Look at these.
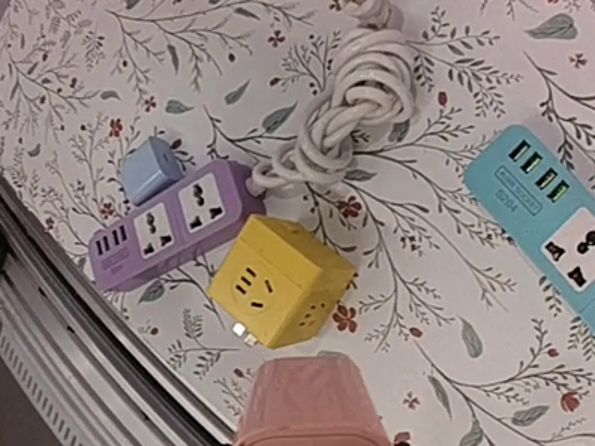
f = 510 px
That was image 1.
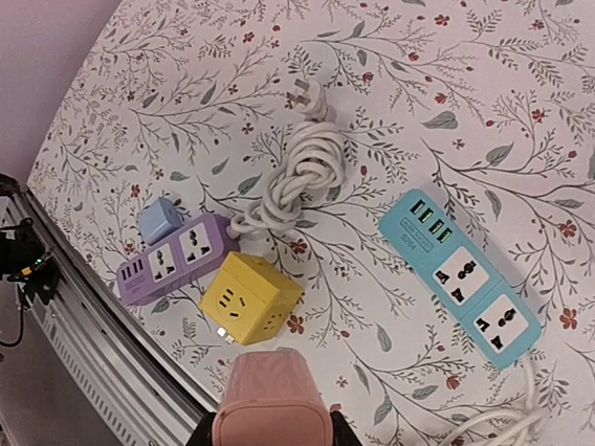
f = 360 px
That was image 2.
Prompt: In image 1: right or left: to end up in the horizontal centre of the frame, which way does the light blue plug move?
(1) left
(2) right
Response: (2)

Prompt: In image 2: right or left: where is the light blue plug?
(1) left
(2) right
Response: (1)

